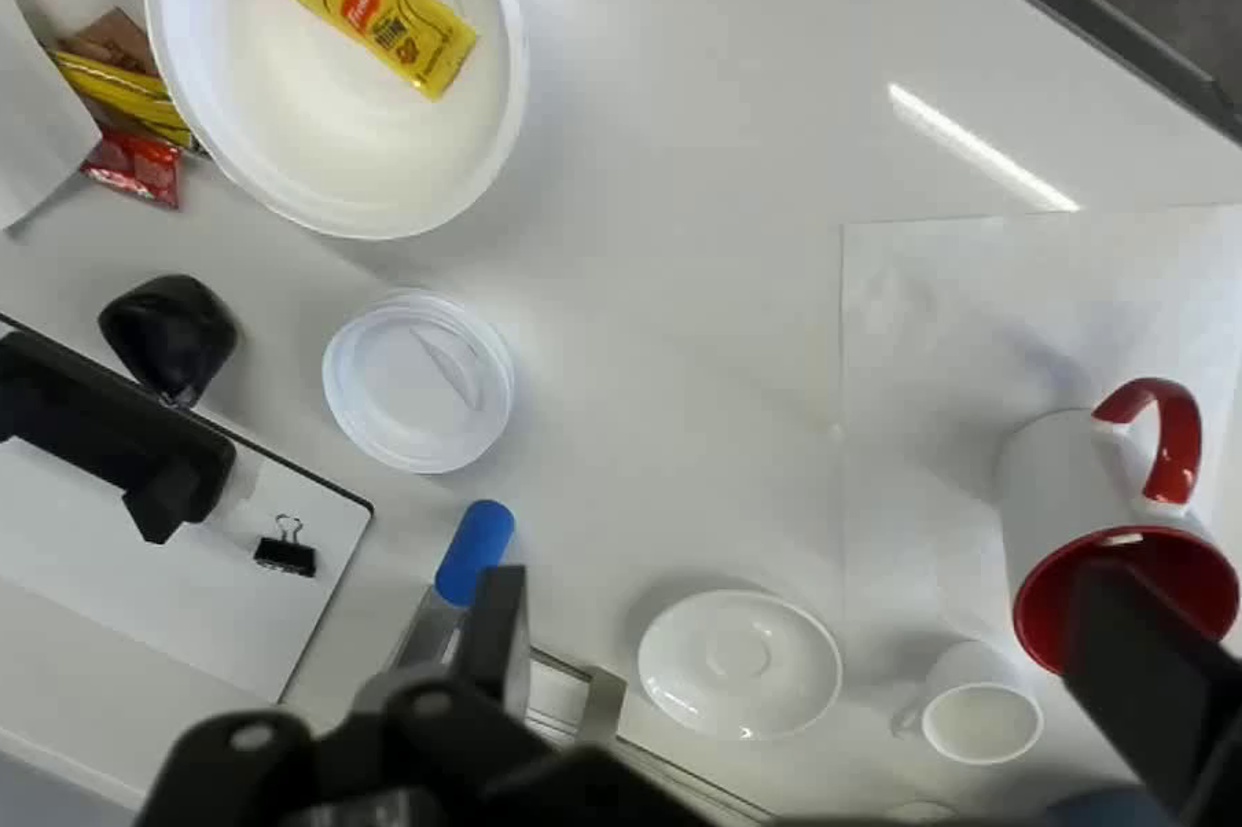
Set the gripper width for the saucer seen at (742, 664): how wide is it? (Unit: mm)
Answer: 121
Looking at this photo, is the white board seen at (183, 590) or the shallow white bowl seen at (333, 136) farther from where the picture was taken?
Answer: white board
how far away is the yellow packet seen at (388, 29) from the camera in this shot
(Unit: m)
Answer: 0.440
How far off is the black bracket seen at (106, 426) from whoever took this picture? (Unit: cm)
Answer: 57.0
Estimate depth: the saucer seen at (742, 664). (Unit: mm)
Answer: 617
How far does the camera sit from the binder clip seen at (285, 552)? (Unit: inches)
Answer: 24.5
